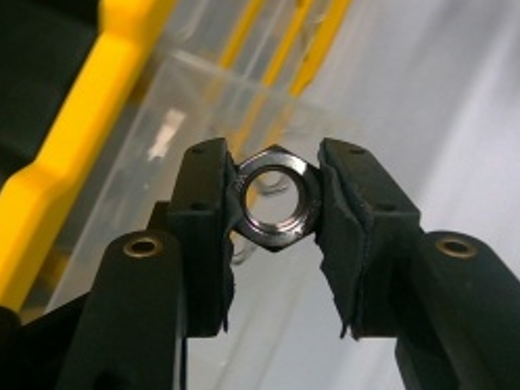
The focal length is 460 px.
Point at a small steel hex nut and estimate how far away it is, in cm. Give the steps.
Position in the image: (272, 234)
Opposite edges: (277, 147), (277, 249)
Size in the image = 249 - 147 = 102 px
Real size ≈ 2.3 cm
Distance from the camera = focal length × real size / size in the image = 460 × 2.3 / 102 = 10.4 cm
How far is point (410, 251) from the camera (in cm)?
8.0
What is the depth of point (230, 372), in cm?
43.3
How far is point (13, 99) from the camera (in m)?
0.16
